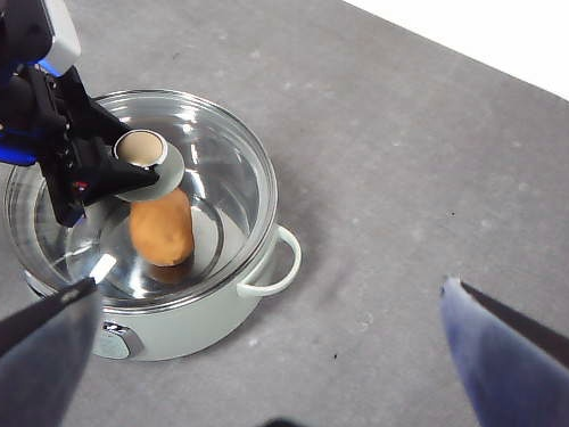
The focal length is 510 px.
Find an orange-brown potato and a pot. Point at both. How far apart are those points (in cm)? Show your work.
Orange-brown potato: pixel (162, 224), depth ≈ 49.0 cm
Pot: pixel (164, 313), depth ≈ 41.4 cm
Gap in the image plane ≈ 6.9 cm
Depth gap = 49.0 - 41.4 = 7.6 cm
Total distance = √(gap in the image plane² + depth gap²) = √(6.9² + 7.6²) = 10.3 cm
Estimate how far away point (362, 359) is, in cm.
53.1
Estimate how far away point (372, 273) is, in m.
0.587
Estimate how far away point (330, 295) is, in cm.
57.0
